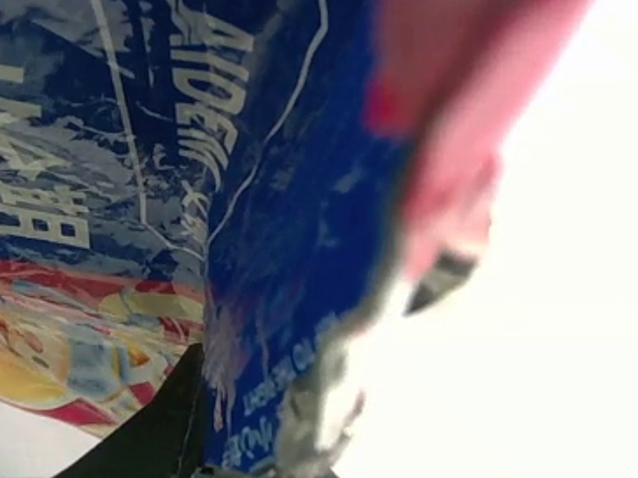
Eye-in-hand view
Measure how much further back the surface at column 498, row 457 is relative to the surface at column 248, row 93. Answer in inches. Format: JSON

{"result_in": 23.1}

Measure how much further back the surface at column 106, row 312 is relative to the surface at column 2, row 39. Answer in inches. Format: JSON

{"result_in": 3.1}

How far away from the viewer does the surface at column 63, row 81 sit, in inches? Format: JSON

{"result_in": 3.6}

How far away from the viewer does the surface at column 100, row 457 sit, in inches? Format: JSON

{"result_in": 3.3}

